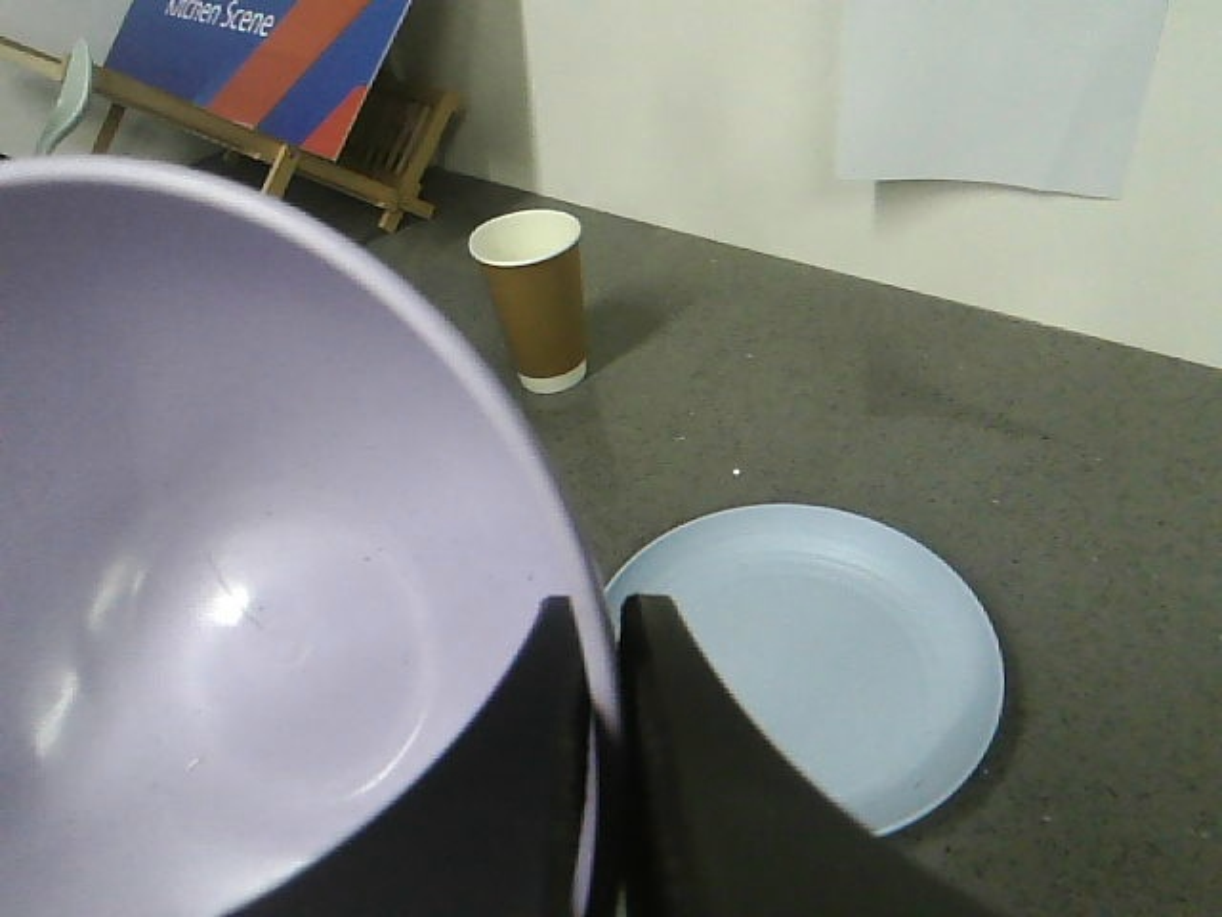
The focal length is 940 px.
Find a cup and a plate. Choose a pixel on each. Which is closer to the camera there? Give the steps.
Cup: at (541, 253), depth ≈ 76.2 cm
Plate: at (842, 631), depth ≈ 53.4 cm
Compare the depths: 53.4 < 76.2
Answer: plate
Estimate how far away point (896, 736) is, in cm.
47.9
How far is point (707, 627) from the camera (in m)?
0.55
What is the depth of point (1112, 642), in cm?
51.4
